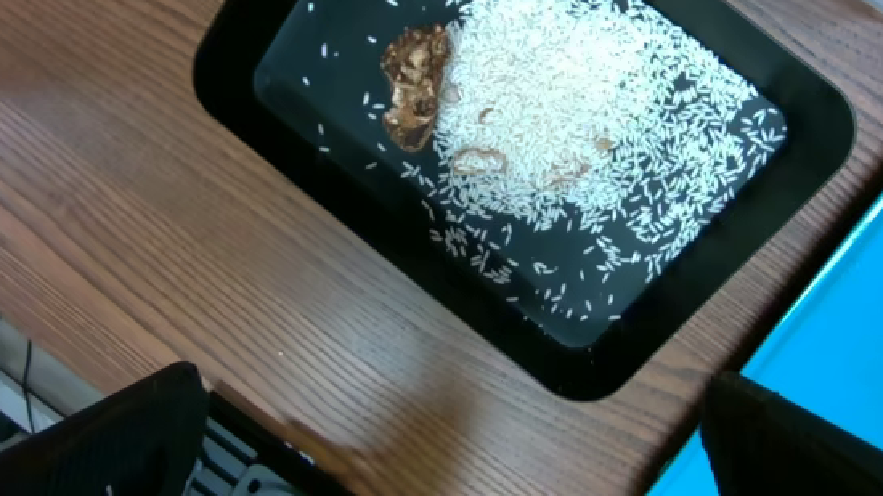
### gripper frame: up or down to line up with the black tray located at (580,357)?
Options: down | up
down

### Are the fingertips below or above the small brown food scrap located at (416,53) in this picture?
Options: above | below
below

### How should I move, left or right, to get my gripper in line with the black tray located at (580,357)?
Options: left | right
right

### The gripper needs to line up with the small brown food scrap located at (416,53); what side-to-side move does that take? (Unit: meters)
left by 0.019m

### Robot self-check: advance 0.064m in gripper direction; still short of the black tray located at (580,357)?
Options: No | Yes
Yes

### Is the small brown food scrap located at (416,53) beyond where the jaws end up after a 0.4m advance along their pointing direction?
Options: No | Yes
No

